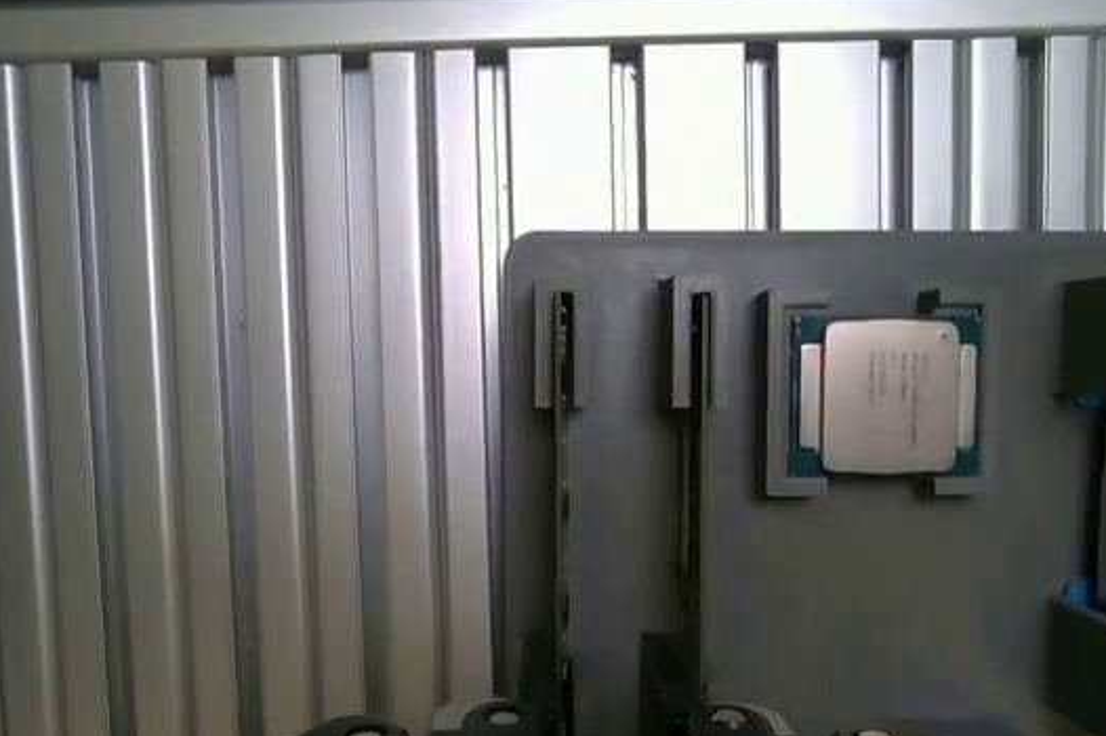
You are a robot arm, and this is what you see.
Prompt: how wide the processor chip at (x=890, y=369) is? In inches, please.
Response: 1.5in

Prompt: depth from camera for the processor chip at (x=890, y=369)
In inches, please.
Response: 8.9in

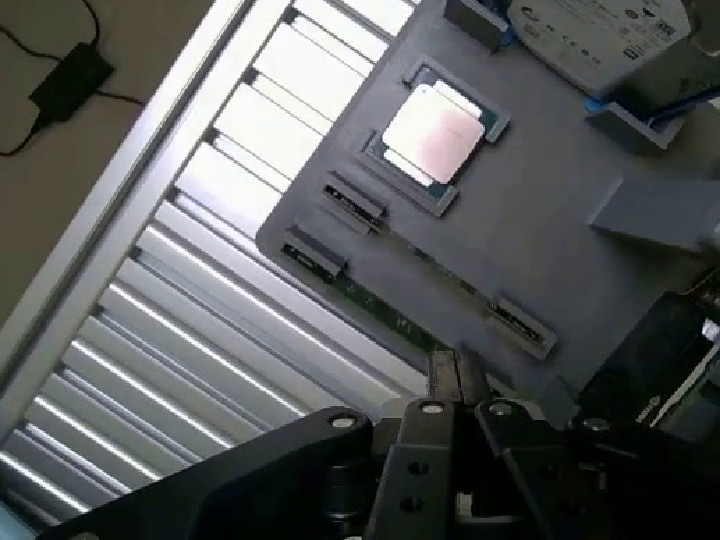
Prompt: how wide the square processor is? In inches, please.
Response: 1.7in

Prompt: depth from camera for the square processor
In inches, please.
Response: 11.1in

